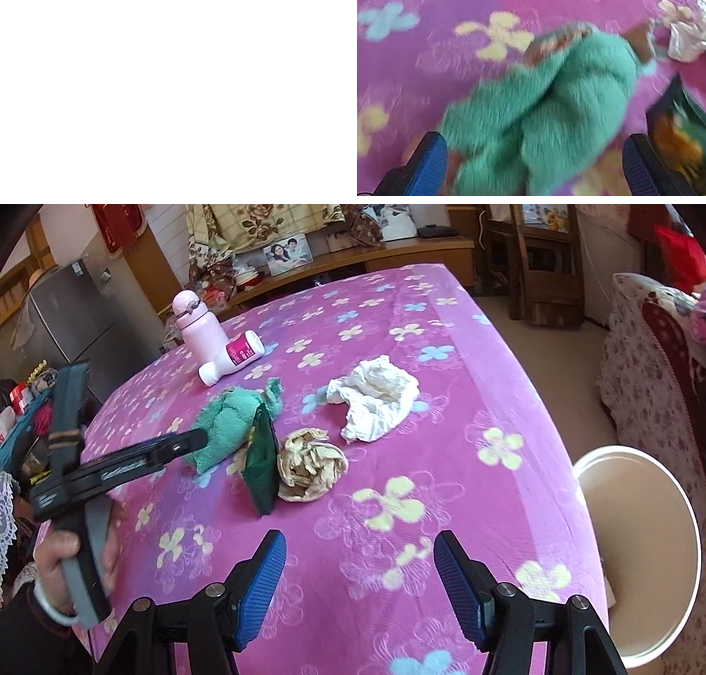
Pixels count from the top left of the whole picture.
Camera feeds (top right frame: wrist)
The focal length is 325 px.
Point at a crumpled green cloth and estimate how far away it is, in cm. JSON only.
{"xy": [539, 107], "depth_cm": 14.4}
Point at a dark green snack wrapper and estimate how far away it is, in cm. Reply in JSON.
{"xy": [691, 144], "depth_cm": 14.3}
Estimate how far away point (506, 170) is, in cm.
13.0
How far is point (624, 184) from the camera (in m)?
0.16
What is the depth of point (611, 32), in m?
0.23
